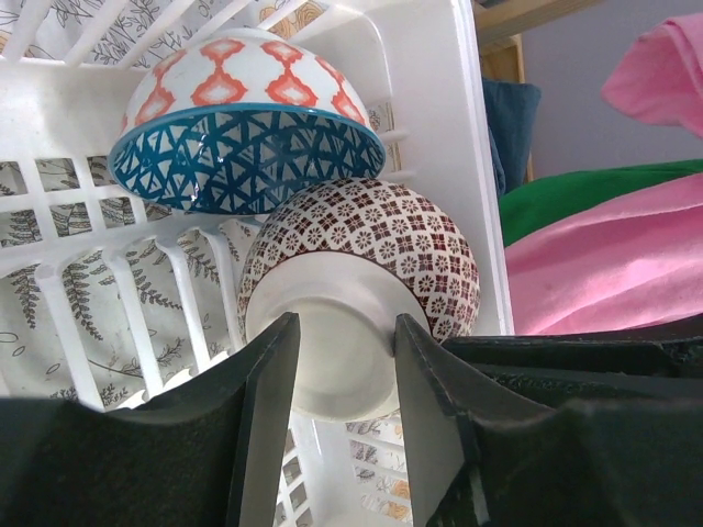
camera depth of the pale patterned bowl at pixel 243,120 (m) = 0.229
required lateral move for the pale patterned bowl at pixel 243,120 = left
